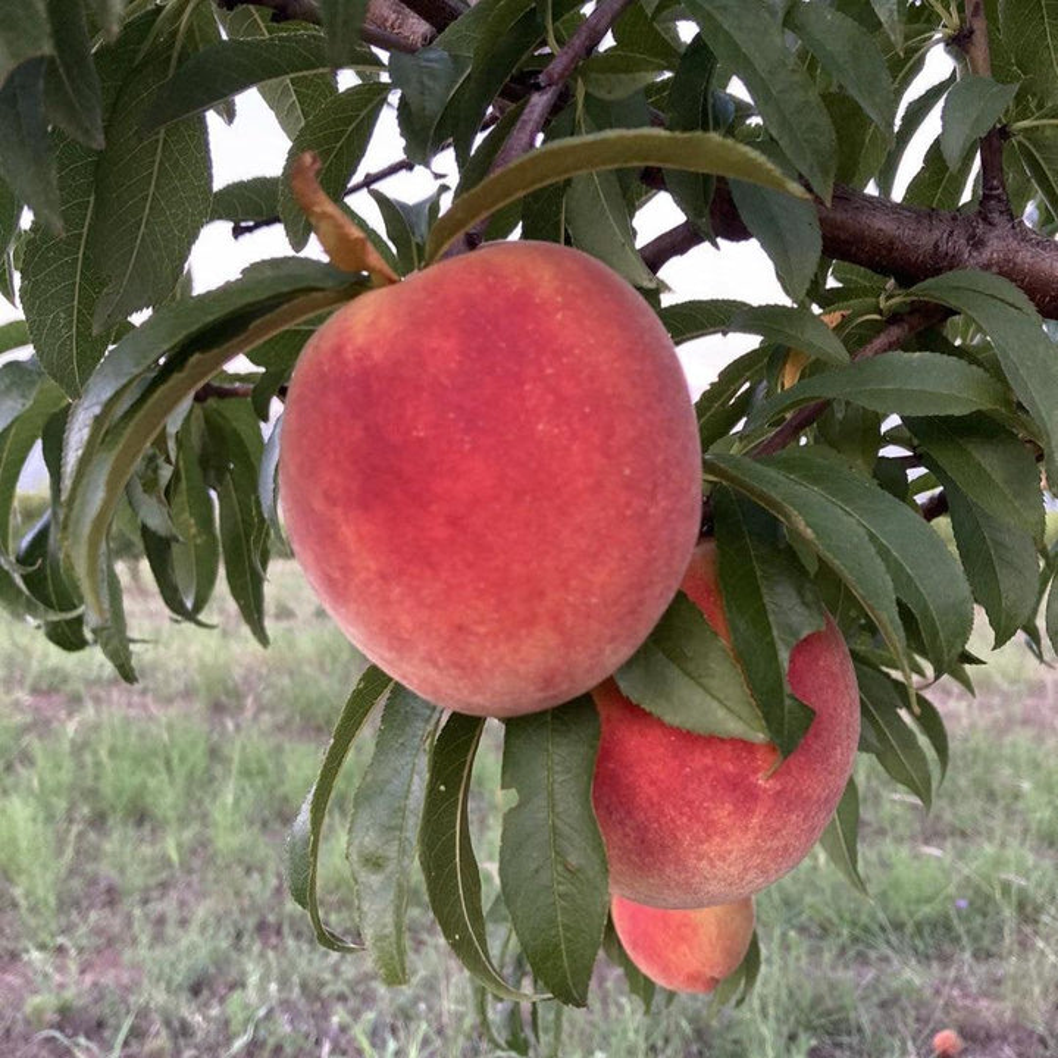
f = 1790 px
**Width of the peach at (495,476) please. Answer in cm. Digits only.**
7.5

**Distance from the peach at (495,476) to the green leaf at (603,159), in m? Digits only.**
0.059

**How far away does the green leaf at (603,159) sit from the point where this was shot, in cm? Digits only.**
31.5

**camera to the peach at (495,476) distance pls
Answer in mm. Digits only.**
315

